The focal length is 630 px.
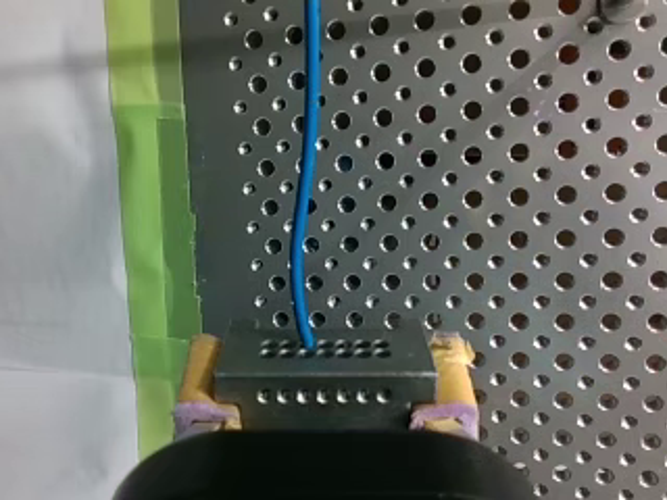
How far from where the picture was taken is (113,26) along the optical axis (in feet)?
1.031

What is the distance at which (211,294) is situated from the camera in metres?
0.336

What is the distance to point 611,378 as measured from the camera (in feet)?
0.981

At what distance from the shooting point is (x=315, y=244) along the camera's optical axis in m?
0.317

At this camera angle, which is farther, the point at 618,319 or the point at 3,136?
the point at 3,136

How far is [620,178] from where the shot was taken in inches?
10.99

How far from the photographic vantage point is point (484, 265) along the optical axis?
0.300 meters

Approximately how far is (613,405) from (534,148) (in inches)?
5.08

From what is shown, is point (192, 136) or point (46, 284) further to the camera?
point (46, 284)

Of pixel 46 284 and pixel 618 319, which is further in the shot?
pixel 46 284

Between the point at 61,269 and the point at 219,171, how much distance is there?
11.9 centimetres

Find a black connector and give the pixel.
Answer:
[324,353]

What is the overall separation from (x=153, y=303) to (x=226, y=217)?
2.65 inches

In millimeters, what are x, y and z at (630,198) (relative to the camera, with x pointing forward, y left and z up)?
(280, -130, 22)

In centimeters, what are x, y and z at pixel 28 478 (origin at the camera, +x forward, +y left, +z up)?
(40.0, 19.8, -14.8)

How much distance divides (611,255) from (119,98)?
0.822ft

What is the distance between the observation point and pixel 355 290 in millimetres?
317

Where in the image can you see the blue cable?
(305, 188)

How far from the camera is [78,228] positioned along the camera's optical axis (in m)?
0.350
